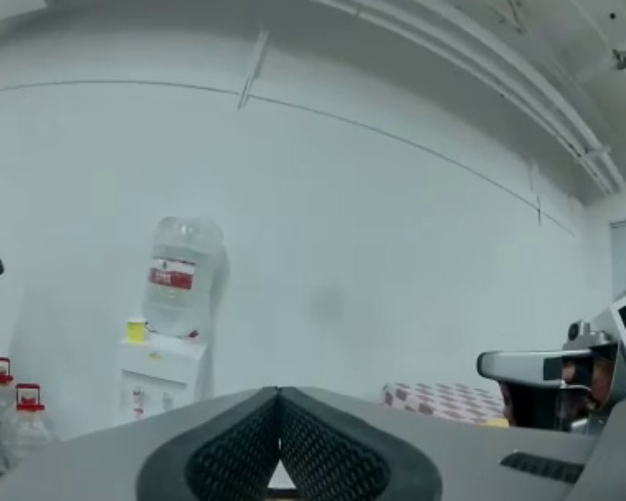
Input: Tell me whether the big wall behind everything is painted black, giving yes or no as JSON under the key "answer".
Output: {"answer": "no"}
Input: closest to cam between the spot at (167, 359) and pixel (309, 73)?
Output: the spot at (167, 359)
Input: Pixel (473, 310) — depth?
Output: 1.46 metres
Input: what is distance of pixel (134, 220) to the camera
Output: 0.99 metres
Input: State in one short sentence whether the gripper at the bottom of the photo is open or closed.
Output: The gripper looks closed, with its fingers meeting or nearly meeting in the middle.
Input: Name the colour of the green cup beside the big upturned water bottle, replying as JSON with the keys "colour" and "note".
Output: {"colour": "yellow", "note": "The cup beside the upturned water bottle is yellow, not green."}
